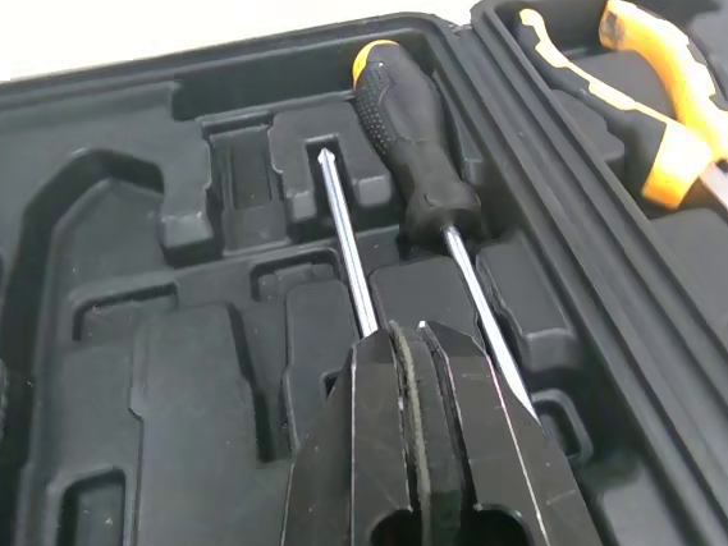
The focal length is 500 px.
Is the surface at (115, 462) less than 20 centimeters from the camera?
yes
Which one's nearer, the surface at (95, 306) or the surface at (616, 68)?
the surface at (95, 306)
What depth does the camera see the surface at (686, 494) at?
around 9 centimeters
Quick one: depth of the surface at (687, 284)?
around 11 centimeters
Now find how far the surface at (115, 462) is from the surface at (610, 267).
around 13 centimeters
In this image, which is closer: the surface at (456, 463) or the surface at (610, 267)?
the surface at (456, 463)
I'd like to know the distance between the surface at (456, 463) and the surface at (686, 494).
around 6 centimeters
Please estimate how far the surface at (95, 306) lies from the surface at (616, 68).
around 19 centimeters
